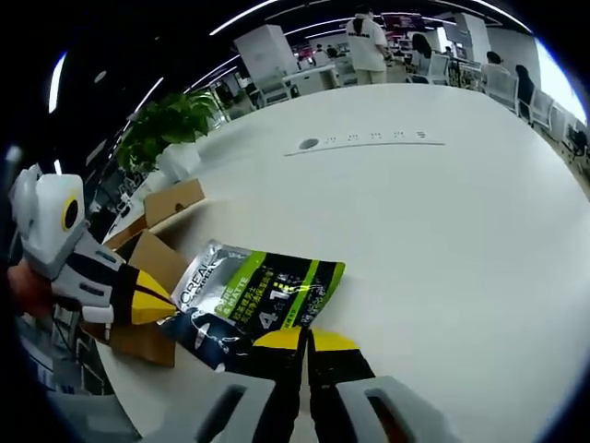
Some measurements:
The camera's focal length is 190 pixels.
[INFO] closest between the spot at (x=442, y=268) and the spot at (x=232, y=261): the spot at (x=442, y=268)
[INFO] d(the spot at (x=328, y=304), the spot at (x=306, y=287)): 2.7 cm
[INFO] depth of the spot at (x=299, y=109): 57.1 cm
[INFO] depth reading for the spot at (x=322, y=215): 22.0 cm
